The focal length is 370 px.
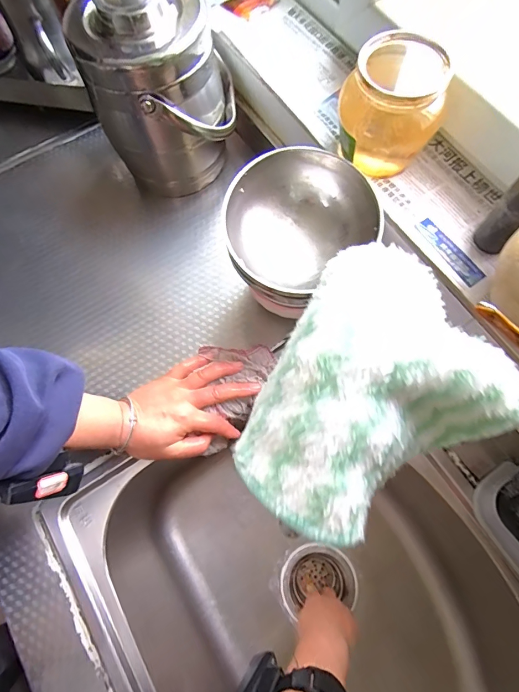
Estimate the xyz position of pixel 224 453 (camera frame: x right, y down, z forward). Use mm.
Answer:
(-55, 169, 587)

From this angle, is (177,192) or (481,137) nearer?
(481,137)

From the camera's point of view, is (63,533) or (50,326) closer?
(63,533)

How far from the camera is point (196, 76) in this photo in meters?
0.409

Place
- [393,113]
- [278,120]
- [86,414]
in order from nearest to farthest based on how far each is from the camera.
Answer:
[393,113], [86,414], [278,120]

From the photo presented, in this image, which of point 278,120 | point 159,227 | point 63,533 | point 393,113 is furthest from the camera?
point 159,227

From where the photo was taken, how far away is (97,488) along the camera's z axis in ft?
1.395

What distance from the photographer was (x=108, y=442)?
384mm

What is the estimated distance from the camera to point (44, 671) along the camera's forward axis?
0.531 meters

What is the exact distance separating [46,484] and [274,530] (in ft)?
1.208

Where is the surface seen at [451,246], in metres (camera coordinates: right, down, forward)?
(0.195, -0.101, 0.377)

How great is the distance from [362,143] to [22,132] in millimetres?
595

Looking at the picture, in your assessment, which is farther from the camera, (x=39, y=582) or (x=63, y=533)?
(x=39, y=582)

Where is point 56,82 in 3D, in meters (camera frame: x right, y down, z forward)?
(-0.300, -0.389, 0.550)

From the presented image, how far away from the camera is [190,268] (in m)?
0.507

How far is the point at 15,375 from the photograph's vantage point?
0.296m

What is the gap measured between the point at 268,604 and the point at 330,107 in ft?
2.222

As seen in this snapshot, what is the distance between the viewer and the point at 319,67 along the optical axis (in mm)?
453

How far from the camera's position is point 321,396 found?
0.117 m

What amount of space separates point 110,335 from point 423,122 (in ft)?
1.379

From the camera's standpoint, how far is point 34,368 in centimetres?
33.0

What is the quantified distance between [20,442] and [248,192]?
1.019 feet

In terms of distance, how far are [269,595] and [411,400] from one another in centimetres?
55.7
